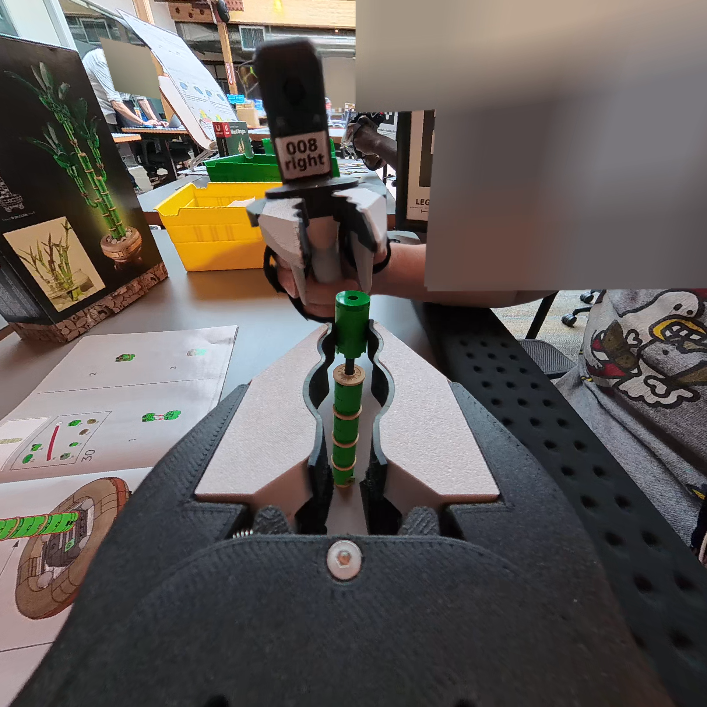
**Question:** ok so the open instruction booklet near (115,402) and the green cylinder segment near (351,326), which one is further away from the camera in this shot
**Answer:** open instruction booklet

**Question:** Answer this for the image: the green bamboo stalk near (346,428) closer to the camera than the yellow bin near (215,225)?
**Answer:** yep

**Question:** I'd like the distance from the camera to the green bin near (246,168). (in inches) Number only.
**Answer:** 27.1

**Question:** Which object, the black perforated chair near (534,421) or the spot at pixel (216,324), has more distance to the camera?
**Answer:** spot at pixel (216,324)

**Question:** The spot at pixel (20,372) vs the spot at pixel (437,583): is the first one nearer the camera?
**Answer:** nope

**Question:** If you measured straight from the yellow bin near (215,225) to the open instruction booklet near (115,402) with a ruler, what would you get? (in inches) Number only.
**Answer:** 12.0

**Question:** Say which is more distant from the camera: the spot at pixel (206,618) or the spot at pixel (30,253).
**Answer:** spot at pixel (30,253)

